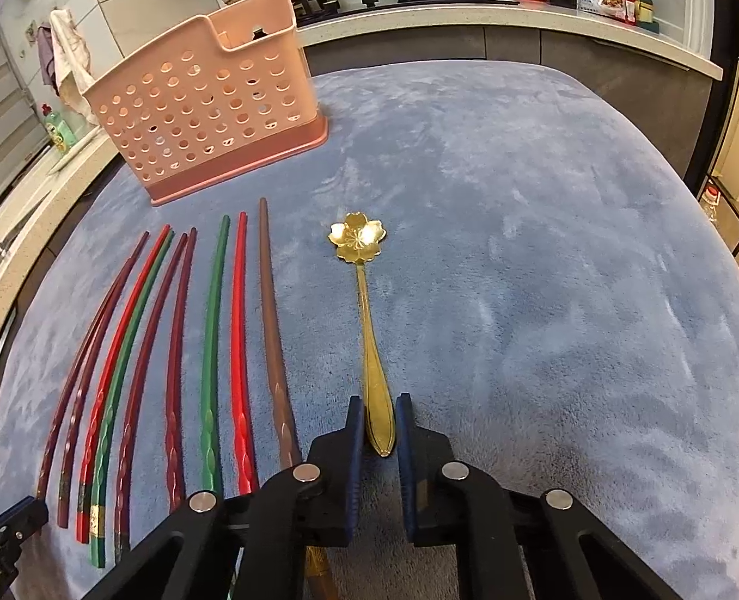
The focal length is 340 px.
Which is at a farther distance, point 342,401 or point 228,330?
point 228,330

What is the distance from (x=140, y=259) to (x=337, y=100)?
0.828ft

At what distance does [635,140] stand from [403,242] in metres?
0.241

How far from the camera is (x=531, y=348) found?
0.125 meters

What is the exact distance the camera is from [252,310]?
0.168 meters

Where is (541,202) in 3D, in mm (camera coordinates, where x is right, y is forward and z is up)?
(99, 172, 58)

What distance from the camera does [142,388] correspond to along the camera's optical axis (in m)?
0.153

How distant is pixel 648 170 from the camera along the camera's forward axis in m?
0.175

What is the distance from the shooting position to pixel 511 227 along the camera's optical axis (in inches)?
6.47

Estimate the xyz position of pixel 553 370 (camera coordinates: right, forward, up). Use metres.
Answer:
(0.073, 0.118, -0.027)

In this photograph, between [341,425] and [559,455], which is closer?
[559,455]

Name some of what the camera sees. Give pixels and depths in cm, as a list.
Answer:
- gold spoon [365,307]: 15.3 cm
- pink perforated basket [205,105]: 20.6 cm

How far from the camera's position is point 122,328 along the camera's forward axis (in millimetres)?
181

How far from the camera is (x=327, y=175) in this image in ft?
0.738

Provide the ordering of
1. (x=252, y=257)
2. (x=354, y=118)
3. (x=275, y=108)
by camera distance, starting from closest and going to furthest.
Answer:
(x=252, y=257) → (x=275, y=108) → (x=354, y=118)

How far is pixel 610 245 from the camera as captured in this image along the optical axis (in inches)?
5.74

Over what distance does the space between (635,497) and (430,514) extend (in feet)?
0.296
